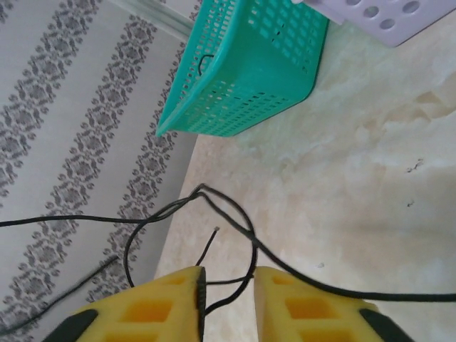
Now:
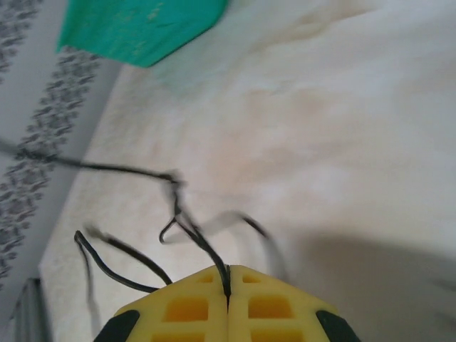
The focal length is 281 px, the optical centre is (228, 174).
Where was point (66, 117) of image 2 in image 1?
[153, 183]
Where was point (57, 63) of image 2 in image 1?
[144, 138]
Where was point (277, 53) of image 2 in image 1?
[397, 130]
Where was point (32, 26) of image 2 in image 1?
[125, 111]
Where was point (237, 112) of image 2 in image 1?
[361, 188]
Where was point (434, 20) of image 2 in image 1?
out of view
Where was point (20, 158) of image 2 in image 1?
[118, 224]
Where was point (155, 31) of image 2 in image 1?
[248, 110]
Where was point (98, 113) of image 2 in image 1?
[179, 176]
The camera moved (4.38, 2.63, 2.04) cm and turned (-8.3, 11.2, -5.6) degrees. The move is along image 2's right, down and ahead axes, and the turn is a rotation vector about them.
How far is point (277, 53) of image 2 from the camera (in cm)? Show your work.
Same point in image 1: (397, 130)
Lens distortion: small
Without the rotation = (397, 130) rotated by (8.3, -11.2, 5.6) degrees = (338, 106)
Disparity in x = 338 − 277 = 61 px
Pixels from centre = 338 − 228 = 110 px
Depth = (focal length × move right − pixels from centre × move ahead) / disparity = (281 × 4.38 − 110 × 2.04) / 61 = (1230.78 − 224.4) / 61 = 1006.38 / 61 = 16.5 cm
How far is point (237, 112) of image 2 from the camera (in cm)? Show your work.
Same point in image 1: (361, 188)
Lens distortion: small
Without the rotation = (361, 188) rotated by (8.3, -11.2, 5.6) degrees = (299, 157)
Disparity in x = 299 − 237 = 62 px
Pixels from centre = 299 − 228 = 71 px
Depth = (focal length × move right − pixels from centre × move ahead) / disparity = (281 × 4.38 − 71 × 2.04) / 62 = (1230.78 − 144.84) / 62 = 1085.94 / 62 = 17.5 cm
